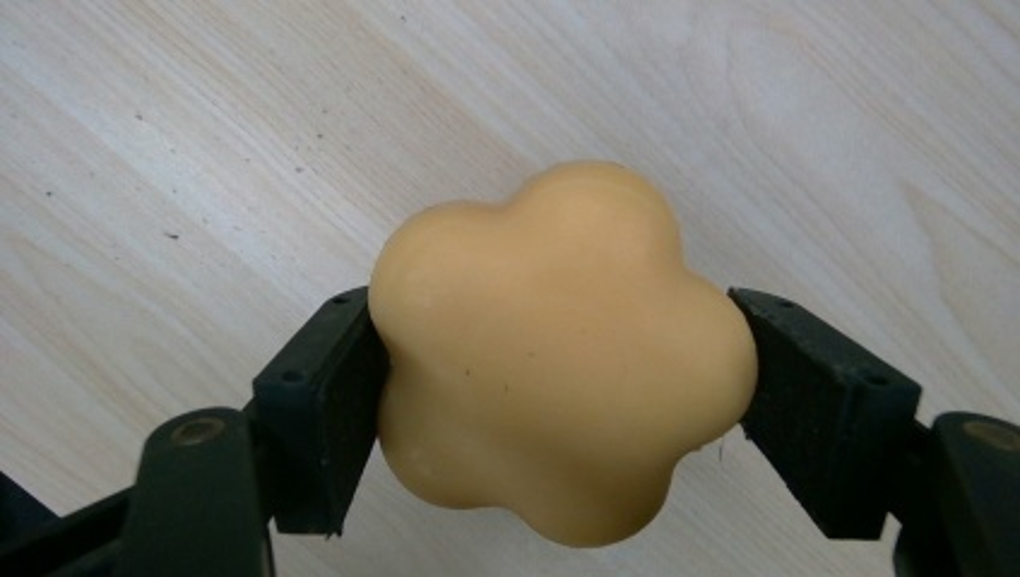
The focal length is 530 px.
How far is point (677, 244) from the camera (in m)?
0.07
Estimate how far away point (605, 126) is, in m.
0.16
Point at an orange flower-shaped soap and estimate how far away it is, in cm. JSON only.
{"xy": [571, 349], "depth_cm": 6.8}
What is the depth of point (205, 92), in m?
0.16
